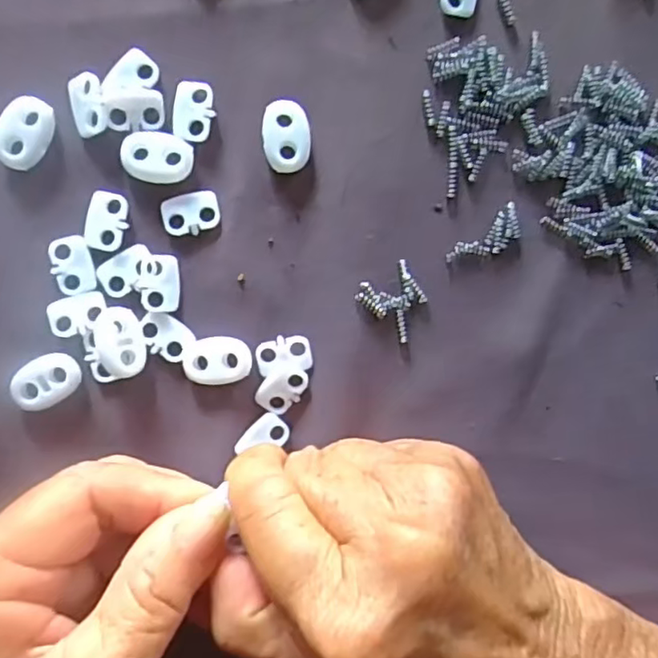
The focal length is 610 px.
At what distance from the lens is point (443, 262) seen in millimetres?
213

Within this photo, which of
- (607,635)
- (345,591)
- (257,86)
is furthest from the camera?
(257,86)

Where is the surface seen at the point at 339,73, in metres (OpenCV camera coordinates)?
(0.003, -0.085, 0.205)

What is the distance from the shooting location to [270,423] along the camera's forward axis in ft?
0.681

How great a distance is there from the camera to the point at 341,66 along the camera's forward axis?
0.672 feet

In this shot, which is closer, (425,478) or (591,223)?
(425,478)

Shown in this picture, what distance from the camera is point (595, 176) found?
0.698ft

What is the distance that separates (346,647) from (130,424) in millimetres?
105

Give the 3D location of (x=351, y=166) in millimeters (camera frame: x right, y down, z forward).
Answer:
(7, -54, 206)

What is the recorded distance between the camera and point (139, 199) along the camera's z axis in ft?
0.657

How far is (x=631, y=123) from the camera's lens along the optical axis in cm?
21.2

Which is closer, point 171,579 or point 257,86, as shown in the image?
point 171,579

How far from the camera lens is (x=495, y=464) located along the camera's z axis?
22.1 centimetres

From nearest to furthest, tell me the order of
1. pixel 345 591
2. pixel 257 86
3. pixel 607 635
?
1. pixel 345 591
2. pixel 607 635
3. pixel 257 86

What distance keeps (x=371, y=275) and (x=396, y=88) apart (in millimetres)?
63

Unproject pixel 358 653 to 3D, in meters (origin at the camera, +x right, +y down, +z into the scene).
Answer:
(0.007, 0.073, 0.136)

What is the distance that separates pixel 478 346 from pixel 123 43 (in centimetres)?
15.5

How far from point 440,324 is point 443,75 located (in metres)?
0.084

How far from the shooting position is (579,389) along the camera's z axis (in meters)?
0.221

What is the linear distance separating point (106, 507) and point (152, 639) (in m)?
0.037

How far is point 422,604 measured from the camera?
14.2 cm

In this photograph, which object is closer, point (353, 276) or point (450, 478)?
point (450, 478)

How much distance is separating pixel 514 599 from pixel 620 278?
0.118m
